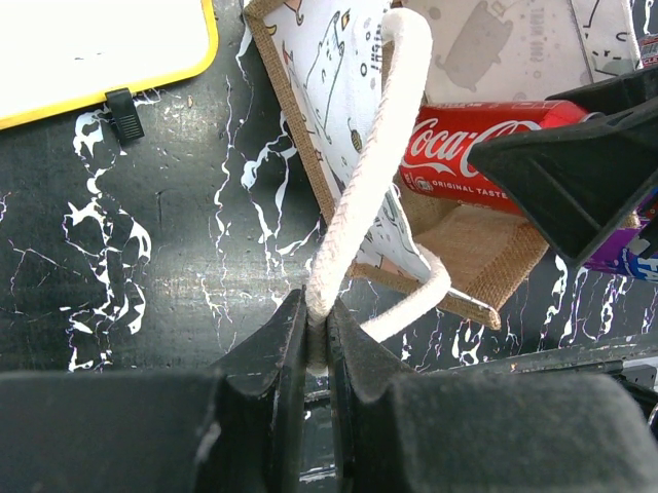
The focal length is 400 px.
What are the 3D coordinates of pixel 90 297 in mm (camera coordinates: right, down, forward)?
(-153, 32, 266)

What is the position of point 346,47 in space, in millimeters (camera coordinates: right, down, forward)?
(11, -87, 173)

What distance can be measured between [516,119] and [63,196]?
0.270 m

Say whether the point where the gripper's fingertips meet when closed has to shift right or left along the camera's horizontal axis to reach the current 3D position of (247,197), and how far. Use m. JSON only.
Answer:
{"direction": "left", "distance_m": 0.053}

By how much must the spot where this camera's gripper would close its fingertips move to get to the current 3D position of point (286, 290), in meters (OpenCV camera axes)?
(-0.026, 0.014, 0.174)

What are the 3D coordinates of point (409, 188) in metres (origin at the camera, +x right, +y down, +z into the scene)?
(0.066, -0.045, 0.301)

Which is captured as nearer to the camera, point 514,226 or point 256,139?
point 514,226

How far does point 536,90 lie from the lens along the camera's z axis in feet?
0.866

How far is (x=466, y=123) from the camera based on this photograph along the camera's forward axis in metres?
0.234

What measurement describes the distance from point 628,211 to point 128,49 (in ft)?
0.845

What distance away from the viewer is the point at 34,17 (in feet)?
0.631

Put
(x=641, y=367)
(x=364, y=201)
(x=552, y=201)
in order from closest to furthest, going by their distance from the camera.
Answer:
1. (x=364, y=201)
2. (x=552, y=201)
3. (x=641, y=367)

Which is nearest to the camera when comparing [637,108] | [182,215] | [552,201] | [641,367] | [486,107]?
[637,108]

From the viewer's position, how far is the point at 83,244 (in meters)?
0.259

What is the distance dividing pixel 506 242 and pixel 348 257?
17.1cm

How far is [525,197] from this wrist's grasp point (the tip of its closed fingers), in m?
0.121

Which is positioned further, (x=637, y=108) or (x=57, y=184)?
(x=57, y=184)

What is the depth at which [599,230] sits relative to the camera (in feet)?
0.563

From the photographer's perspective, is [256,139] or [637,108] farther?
[256,139]

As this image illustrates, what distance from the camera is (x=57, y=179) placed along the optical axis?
0.811 ft

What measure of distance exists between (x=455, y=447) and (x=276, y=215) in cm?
28.6

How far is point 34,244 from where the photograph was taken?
0.248 m

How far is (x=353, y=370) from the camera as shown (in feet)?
0.251

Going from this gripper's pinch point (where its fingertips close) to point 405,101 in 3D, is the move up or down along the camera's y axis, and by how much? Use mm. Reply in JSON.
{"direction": "up", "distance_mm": 57}

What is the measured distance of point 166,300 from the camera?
0.286 metres

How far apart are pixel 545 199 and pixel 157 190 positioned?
9.17 inches

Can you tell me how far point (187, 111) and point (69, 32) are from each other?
0.265 ft
